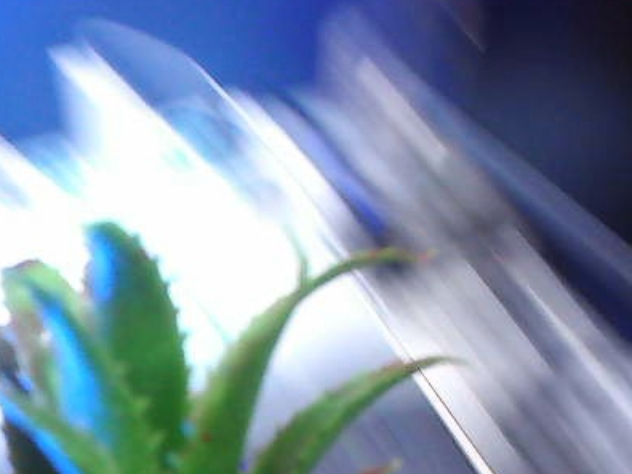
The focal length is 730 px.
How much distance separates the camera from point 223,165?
26.74 inches

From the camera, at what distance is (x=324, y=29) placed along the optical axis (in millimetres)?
655

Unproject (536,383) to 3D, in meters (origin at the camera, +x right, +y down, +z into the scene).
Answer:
(0.149, 0.100, 0.506)

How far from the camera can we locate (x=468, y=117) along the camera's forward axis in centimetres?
46.3

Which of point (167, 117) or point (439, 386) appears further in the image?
point (167, 117)

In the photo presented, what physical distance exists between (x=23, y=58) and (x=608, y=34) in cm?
40.0

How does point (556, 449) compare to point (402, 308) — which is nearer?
point (556, 449)

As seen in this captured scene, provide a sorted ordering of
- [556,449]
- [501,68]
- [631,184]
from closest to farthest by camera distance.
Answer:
[631,184] < [501,68] < [556,449]

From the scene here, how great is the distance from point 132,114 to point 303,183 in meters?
0.168

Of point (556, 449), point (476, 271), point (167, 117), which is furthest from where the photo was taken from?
point (167, 117)

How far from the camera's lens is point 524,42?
385 millimetres

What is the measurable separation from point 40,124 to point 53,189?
0.065m

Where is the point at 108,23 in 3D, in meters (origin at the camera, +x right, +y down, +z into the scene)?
(-0.159, -0.163, 0.551)

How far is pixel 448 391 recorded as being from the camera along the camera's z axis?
0.505 m

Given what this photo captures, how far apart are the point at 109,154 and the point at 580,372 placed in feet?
1.329

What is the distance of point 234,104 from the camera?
652 millimetres

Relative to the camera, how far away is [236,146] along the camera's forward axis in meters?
0.681

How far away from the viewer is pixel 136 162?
0.626 metres

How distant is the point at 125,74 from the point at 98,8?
0.058 m

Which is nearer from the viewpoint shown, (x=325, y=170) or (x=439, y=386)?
(x=439, y=386)

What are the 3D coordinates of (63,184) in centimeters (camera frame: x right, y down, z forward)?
(-21.7, -4.5, 61.1)

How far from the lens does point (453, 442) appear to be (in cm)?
47.9

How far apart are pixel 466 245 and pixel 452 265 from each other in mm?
24
